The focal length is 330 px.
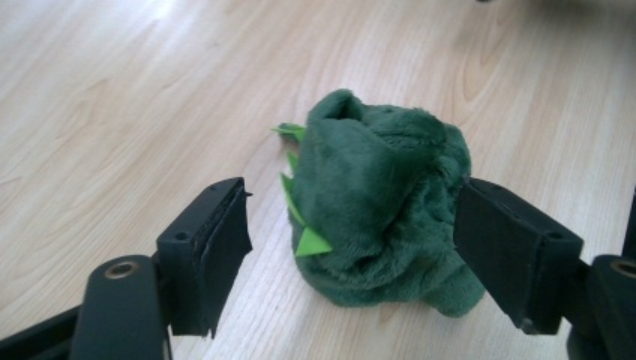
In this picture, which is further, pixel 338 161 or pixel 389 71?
pixel 389 71

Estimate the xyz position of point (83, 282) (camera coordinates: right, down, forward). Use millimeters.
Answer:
(-159, 69, 218)

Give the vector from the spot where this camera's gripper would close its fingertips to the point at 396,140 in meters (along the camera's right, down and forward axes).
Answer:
(0.025, -0.025, 0.032)

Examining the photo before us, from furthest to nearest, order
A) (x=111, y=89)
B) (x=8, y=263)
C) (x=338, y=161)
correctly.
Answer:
1. (x=111, y=89)
2. (x=8, y=263)
3. (x=338, y=161)

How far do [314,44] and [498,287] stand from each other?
25.0cm

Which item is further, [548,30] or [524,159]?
[548,30]

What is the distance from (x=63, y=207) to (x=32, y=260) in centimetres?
3.9

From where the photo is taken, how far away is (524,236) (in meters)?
0.072

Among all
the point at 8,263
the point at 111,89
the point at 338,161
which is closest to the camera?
the point at 338,161

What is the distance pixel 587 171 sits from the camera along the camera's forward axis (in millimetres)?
238

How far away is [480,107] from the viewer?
0.257m

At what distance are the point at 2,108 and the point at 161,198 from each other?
16.1 centimetres

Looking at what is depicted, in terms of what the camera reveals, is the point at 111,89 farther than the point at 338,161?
Yes

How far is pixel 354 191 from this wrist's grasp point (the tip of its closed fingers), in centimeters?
2.8

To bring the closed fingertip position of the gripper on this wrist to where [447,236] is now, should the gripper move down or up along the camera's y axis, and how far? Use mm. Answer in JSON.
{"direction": "down", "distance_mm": 20}

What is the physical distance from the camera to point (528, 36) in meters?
0.279

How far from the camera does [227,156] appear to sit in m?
0.247

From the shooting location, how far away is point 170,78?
270 mm

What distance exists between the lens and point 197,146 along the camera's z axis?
0.819ft

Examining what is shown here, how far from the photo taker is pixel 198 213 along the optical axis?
0.257ft

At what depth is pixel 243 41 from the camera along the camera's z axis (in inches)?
11.09

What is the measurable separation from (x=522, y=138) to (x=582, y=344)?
223 mm

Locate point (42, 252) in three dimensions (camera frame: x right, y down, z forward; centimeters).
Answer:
(-19.2, 5.1, 22.5)

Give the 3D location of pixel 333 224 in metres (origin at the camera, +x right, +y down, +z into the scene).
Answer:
(0.007, 0.020, 0.150)

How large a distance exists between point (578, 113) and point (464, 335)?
194mm

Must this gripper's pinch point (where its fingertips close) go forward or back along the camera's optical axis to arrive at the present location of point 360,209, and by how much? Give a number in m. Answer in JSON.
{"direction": "forward", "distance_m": 0.029}

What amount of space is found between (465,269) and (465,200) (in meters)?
0.098
